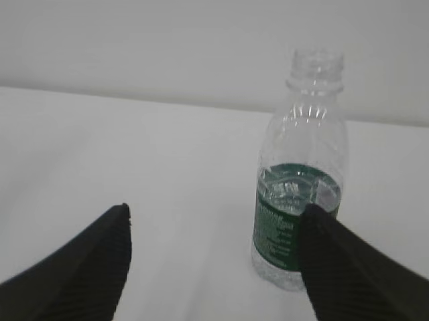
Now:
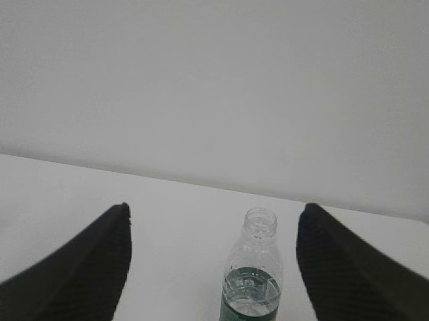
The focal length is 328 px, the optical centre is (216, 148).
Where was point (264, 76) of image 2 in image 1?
out of view
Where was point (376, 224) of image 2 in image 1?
out of view
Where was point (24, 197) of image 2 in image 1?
[16, 125]
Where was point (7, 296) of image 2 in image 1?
on the gripper
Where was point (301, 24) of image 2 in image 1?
out of view
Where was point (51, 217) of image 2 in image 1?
[46, 143]
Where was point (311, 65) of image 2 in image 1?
out of view
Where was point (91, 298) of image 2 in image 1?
on the gripper
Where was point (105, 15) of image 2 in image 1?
out of view
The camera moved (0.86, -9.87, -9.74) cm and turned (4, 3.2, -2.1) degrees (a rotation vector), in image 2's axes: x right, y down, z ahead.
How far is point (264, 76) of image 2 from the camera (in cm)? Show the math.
Match in image 1: out of view, so can't triangulate
Estimated depth ~ 52.3 cm
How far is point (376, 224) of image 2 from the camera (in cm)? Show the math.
Match in image 1: out of view, so can't triangulate
Estimated depth ~ 55.8 cm
